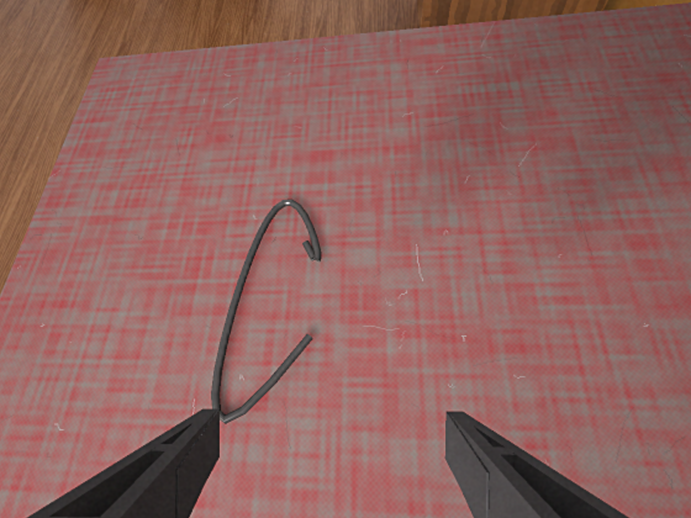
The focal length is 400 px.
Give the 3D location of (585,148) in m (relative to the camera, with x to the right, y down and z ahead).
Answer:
(0.164, -0.075, 0.280)

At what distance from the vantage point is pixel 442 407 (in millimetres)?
217

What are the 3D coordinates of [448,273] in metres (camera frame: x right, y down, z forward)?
(0.063, 0.009, 0.250)

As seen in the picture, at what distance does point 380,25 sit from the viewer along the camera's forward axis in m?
1.455

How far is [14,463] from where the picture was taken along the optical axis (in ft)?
0.733

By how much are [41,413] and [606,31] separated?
0.486 metres

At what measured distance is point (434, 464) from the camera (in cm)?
20.6

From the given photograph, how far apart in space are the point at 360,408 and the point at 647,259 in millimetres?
189

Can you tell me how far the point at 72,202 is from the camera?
0.303 m

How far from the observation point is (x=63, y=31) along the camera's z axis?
164.4cm

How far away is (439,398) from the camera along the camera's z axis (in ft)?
0.718

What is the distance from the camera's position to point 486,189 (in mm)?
274

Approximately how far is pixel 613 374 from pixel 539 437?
0.174 ft

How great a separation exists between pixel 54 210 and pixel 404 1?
61.92 inches

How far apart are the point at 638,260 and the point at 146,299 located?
12.05 inches

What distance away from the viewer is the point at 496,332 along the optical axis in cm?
23.2

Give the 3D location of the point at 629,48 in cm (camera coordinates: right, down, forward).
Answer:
(21.8, -16.2, 31.6)

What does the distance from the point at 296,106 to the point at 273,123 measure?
0.025 m
